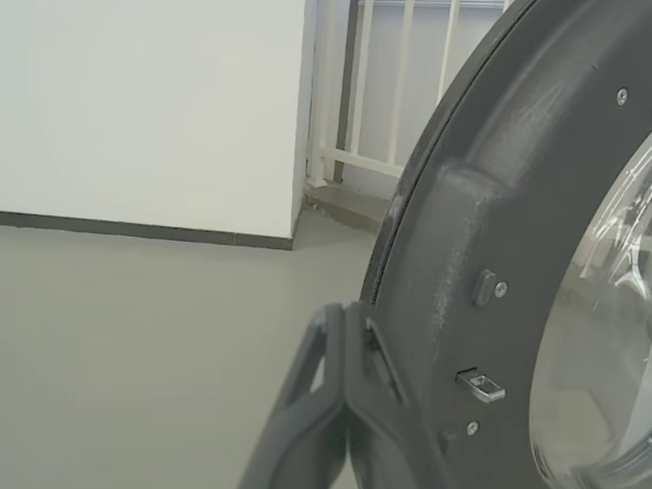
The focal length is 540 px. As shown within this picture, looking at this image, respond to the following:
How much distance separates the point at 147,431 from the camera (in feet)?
2.695

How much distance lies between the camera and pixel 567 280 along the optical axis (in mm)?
245

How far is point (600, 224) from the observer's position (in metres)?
0.237

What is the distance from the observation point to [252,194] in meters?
1.495

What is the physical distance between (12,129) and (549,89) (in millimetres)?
1506

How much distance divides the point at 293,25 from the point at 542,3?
4.089 feet

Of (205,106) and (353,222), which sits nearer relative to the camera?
(205,106)

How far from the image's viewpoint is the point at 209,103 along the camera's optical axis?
4.629 ft

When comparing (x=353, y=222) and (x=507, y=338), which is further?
(x=353, y=222)

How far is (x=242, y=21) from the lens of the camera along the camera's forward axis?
4.414 ft

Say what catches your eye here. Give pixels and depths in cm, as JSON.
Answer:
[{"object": "small latch", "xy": [481, 383], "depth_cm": 22.5}]

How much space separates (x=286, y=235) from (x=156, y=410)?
744mm

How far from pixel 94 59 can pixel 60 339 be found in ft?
2.414

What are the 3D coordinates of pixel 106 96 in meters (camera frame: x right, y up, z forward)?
(-0.566, 0.381, 1.397)

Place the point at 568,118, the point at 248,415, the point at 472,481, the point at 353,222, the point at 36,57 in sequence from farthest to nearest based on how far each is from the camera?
the point at 353,222 → the point at 36,57 → the point at 248,415 → the point at 472,481 → the point at 568,118

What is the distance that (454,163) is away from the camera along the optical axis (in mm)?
205

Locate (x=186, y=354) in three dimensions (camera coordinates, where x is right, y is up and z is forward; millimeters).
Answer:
(-256, -205, 1011)

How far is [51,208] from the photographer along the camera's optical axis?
4.848ft
